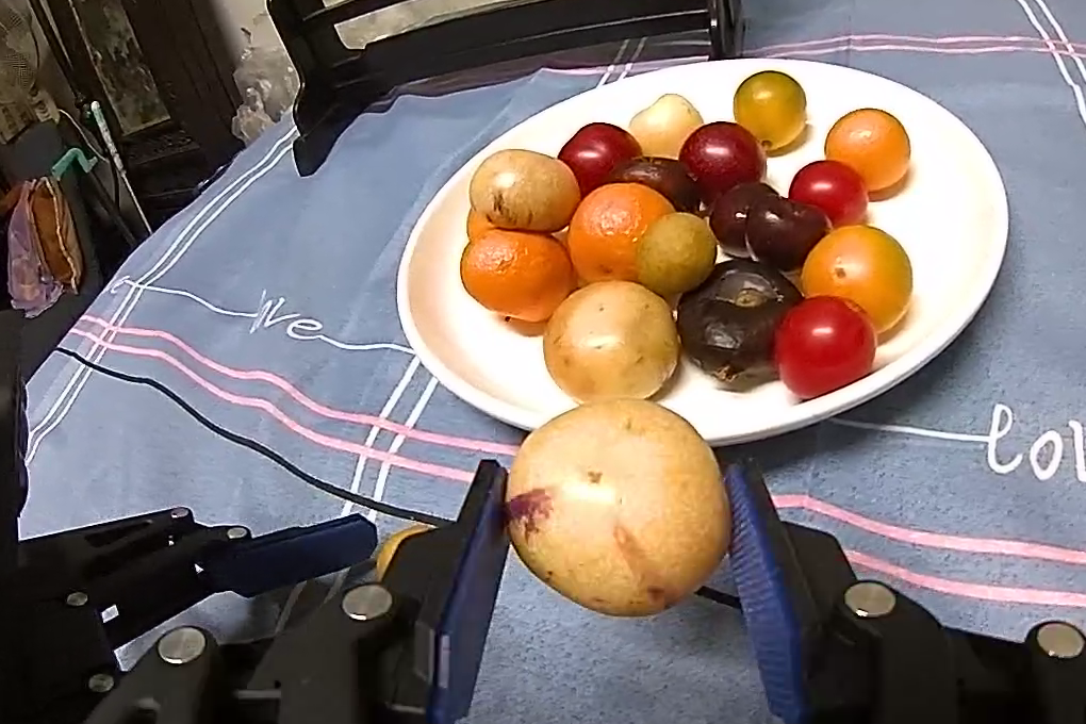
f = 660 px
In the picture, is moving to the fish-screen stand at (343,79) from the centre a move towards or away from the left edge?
towards
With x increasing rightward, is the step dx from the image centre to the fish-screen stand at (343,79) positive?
no
